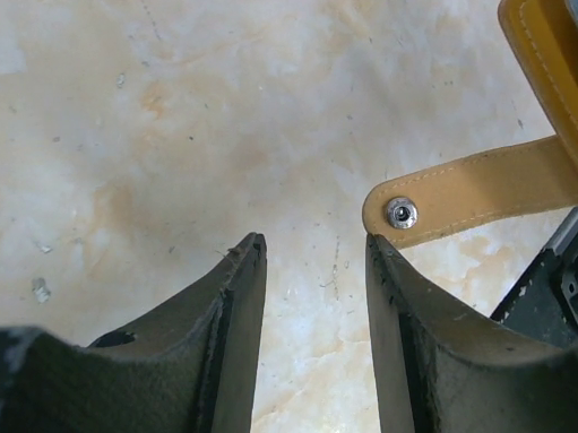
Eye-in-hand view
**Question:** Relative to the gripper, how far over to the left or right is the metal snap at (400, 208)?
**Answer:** For the metal snap at (400, 208): 2.5 cm right.

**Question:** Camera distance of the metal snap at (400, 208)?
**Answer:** Somewhere near 14.3 cm.

